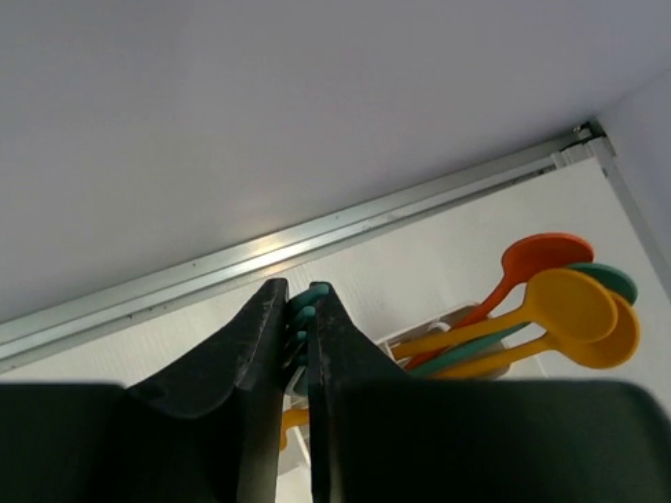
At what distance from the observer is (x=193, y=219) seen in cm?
33.4

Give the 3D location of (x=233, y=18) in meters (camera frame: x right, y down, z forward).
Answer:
(-0.033, -0.075, 0.168)

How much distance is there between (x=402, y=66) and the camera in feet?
0.821

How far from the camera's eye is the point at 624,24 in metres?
0.314

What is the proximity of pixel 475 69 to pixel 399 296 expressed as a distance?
7.80 inches

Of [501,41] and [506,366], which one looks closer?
[501,41]

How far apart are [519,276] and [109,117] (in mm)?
204

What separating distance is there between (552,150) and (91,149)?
0.449 metres

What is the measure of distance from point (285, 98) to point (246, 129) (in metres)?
0.027

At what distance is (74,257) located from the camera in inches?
12.39

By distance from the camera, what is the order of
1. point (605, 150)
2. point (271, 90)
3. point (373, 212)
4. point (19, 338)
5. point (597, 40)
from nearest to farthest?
1. point (271, 90)
2. point (597, 40)
3. point (19, 338)
4. point (373, 212)
5. point (605, 150)

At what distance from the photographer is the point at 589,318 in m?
0.256

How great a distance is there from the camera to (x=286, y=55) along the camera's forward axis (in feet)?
0.660

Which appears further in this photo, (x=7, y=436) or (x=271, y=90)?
(x=271, y=90)

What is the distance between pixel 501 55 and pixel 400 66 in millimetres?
71

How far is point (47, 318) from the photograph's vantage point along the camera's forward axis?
1.239 feet

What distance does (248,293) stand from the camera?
1.331 feet

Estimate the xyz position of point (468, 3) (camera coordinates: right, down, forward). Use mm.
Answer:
(55, -102, 218)

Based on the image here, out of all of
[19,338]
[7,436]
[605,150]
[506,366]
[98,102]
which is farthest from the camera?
[605,150]

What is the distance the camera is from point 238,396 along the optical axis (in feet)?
0.259

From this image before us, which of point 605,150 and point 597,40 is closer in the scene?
point 597,40

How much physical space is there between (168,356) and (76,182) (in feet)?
0.599

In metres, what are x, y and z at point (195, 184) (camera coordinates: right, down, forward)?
(-0.075, -0.036, 0.287)
